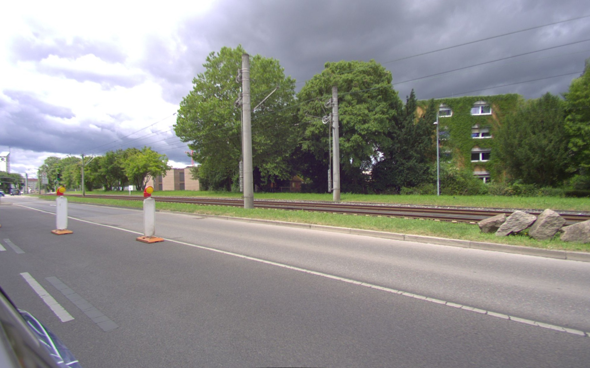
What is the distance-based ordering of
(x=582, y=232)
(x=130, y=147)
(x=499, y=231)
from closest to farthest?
(x=582, y=232)
(x=499, y=231)
(x=130, y=147)

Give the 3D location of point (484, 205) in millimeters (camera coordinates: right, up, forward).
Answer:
(9975, -1149, 15746)

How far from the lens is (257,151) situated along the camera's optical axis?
127ft

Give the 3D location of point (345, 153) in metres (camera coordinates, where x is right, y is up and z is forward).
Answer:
(5.45, 2.82, 30.37)

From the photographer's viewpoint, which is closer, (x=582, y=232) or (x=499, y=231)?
(x=582, y=232)

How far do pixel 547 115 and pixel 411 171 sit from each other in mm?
11145

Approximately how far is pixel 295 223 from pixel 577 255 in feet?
23.4

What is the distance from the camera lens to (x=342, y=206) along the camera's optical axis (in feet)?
61.2

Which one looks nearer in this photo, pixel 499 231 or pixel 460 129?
pixel 499 231

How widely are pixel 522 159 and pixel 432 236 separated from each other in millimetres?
22461

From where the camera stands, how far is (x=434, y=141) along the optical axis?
31496 mm

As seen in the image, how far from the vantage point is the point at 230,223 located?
11.8 meters

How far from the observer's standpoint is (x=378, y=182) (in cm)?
3309

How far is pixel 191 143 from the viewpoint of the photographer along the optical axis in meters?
37.1

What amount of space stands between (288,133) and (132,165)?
31.3 metres

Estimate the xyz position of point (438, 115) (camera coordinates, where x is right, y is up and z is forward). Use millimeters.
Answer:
(17309, 7723, 35834)

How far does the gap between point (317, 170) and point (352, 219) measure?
28263 millimetres

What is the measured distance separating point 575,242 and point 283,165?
29.2m

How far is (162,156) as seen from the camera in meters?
54.3

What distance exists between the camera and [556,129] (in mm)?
23074

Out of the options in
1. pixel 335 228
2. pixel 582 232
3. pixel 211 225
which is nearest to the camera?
pixel 582 232

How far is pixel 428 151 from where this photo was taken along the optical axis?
33784 mm

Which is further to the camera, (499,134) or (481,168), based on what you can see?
(481,168)
